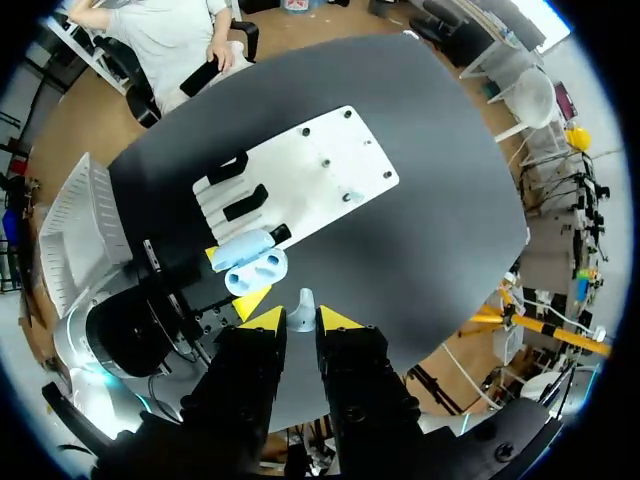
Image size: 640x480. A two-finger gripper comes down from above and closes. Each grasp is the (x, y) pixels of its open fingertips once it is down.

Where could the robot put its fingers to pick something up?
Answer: [[354, 177], [355, 216]]

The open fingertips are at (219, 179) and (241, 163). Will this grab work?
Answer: No

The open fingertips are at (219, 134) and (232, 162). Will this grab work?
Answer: No

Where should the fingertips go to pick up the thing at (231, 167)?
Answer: [[225, 161], [236, 182]]

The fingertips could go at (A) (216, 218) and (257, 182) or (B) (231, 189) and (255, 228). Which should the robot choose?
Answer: B

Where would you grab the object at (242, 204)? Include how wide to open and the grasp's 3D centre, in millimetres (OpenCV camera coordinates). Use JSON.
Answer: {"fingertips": [[241, 193], [255, 218]], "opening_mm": 42, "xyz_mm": [-85, -39, 292]}

